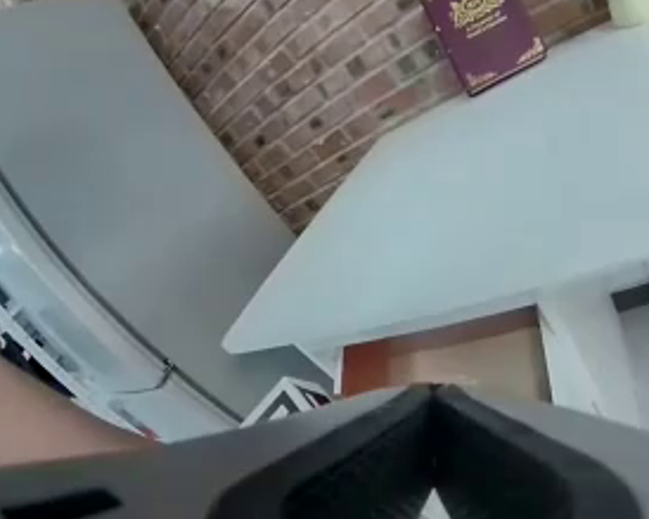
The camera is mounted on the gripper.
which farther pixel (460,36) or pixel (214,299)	pixel (214,299)
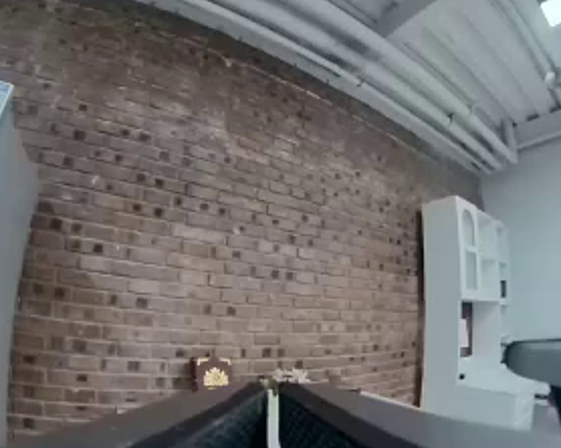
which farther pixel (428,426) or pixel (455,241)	pixel (455,241)
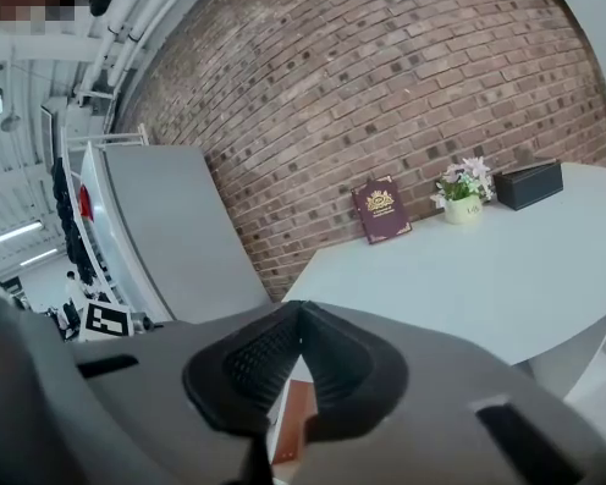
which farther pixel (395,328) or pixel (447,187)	pixel (447,187)
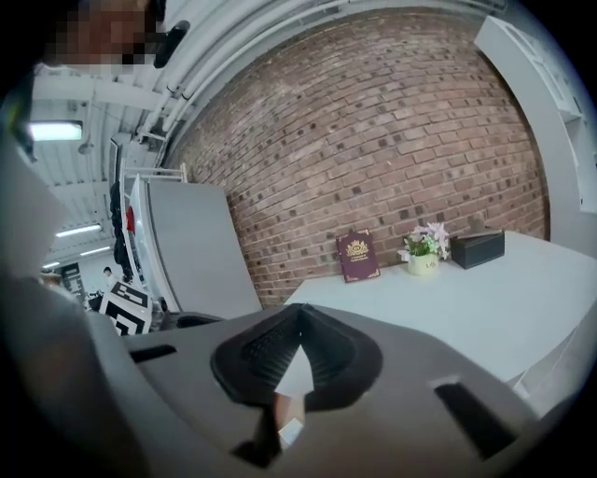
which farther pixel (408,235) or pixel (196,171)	pixel (196,171)
